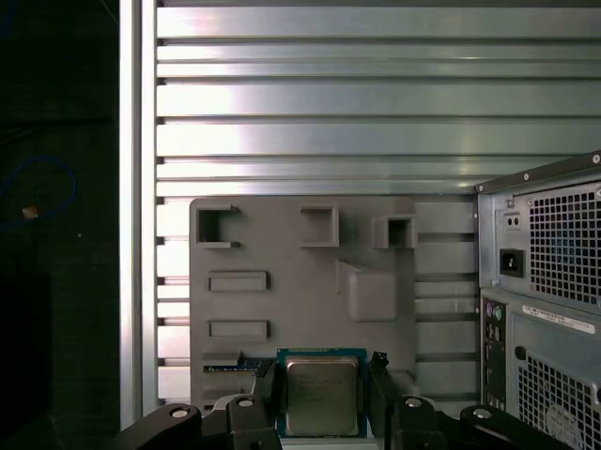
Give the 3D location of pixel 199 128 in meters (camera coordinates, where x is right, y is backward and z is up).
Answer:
(-0.099, -0.370, 0.101)

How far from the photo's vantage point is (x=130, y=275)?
0.36 m

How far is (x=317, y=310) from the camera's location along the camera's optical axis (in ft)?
1.18

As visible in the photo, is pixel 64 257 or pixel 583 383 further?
pixel 64 257

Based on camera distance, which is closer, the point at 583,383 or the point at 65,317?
the point at 583,383

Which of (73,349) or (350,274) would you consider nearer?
(350,274)

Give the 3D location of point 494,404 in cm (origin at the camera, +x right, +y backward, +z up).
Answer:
(17.8, -33.6, -16.0)

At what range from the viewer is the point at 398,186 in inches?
14.61

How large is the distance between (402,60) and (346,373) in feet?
1.09

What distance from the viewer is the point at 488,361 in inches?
13.64

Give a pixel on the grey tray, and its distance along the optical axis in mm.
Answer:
[283, 304], 361 mm

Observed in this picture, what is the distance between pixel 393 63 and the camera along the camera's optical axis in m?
0.37

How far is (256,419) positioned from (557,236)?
10.65 inches

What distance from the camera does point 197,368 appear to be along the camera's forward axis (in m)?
0.36

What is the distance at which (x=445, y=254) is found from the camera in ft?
1.22

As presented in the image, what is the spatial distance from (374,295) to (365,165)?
0.600ft

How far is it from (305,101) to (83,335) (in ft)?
3.91

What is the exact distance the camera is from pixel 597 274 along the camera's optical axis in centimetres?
23.5
